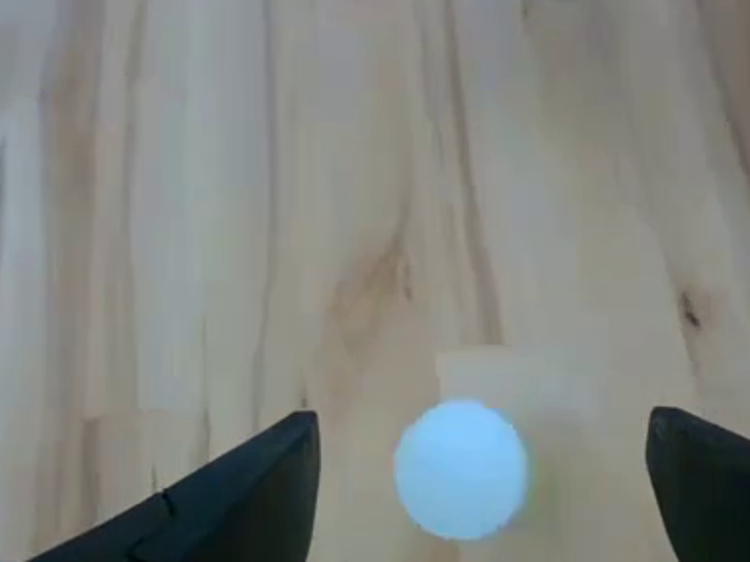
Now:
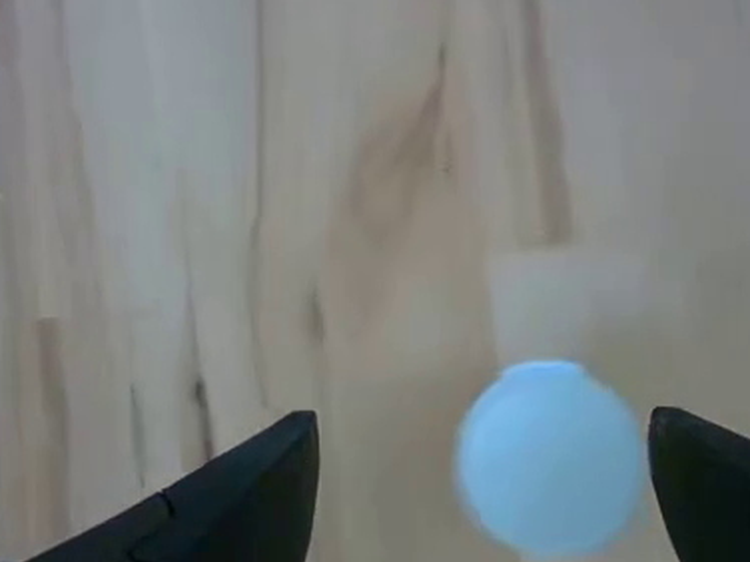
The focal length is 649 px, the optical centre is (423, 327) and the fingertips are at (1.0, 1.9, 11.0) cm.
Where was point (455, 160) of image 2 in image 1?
[413, 285]
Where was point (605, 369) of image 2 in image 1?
[533, 443]
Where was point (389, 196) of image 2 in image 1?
[363, 314]
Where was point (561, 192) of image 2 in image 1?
[494, 306]
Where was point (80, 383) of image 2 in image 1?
[111, 470]
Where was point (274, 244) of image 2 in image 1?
[274, 355]
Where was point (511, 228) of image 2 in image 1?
[456, 333]
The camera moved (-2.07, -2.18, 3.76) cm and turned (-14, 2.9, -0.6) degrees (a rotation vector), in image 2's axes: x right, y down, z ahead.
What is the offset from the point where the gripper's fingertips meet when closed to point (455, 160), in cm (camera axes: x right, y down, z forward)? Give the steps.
In image 1: (413, 285)
Lens distortion: small
Without the rotation = (413, 285) rotated by (14, -2.9, 0.6) degrees = (380, 119)
Disparity in x = 380 - 455 = -75 px
Pixels from centre = 380 - 423 = -43 px
Depth = (focal length × move right - pixels from centre × move ahead) / disparity = (649 × (-2.07) - (-43) × 3.76) / (-75) = (-1343.43 - (-161.68)) / (-75) = -1181.75 / (-75) = 15.8 cm
Right of the camera = (x - centre x) × depth / focal length = (455 - 423) × 15.8 / 649 = 0.8 cm
Down from the camera = (y - centre y) × depth / focal length = (160 - 327) × 15.8 / 649 = -4.1 cm
Offset = (right, down, depth) - fingertips = (0.8, -4.1, 15.8) - (1.0, 1.9, 11.0) = (-0.2, -6.0, 4.8) cm
Between the fingers? no
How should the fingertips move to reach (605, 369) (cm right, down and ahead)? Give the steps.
In image 1: (533, 443)
Lens distortion: small
Without the rotation = (533, 443) rotated by (14, -2.9, 0.6) degrees = (498, 284)
Disparity in x = 498 - 605 = -107 px
Pixels from centre = 498 - 423 = 75 px
Depth = (focal length × move right - pixels from centre × move ahead) / disparity = (649 × (-2.07) - 75 × 3.76) / (-107) = (-1343.43 - 282) / (-107) = -1625.43 / (-107) = 15.2 cm
Right of the camera = (x - centre x) × depth / focal length = (605 - 423) × 15.2 / 649 = 4.3 cm
Down from the camera = (y - centre y) × depth / focal length = (369 - 327) × 15.2 / 649 = 1.0 cm
Offset = (right, down, depth) - fingertips = (4.3, 1.0, 15.2) - (1.0, 1.9, 11.0) = (3.3, -0.9, 4.2) cm
Between the fingers? no
